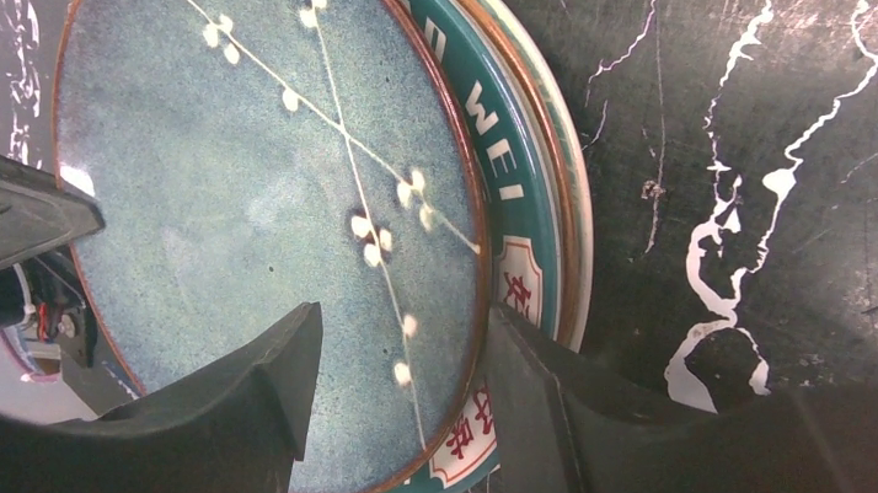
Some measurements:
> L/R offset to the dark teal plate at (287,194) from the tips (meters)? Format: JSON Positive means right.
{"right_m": -0.036}
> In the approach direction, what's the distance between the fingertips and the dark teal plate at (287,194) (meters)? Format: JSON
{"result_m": 0.056}
